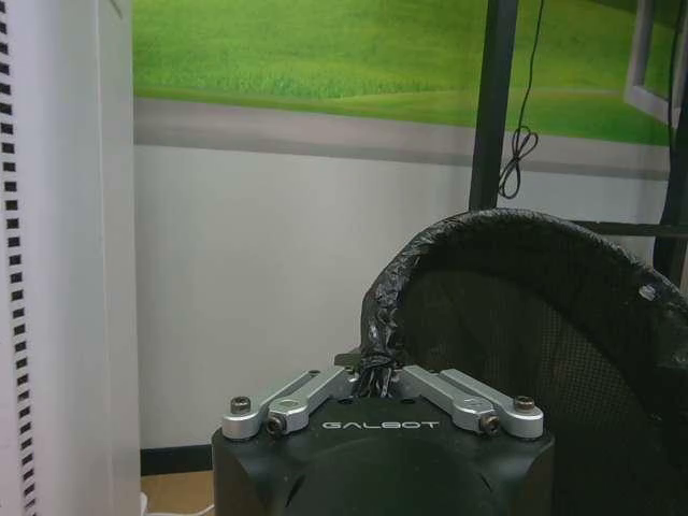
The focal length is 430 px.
I want to know how far point (180,63) is from point (486,126). Answer in centimeters.
Answer:
58.8 centimetres
Say whether point (166,388) sits closer to the lens than point (71,228) does.
Answer:
no
Point (345,315) or point (180,63): which one is nearer the camera?
Answer:
point (180,63)
Tell me whether point (128,158) is closer to the camera than point (32,80).
Answer:
no
From where this photo was taken, how far away is point (486,126) (centimeters)?
Answer:
80.0 centimetres
How far is point (32,80) away from point (166,388) (centimeters)?
Answer:
70.7 centimetres
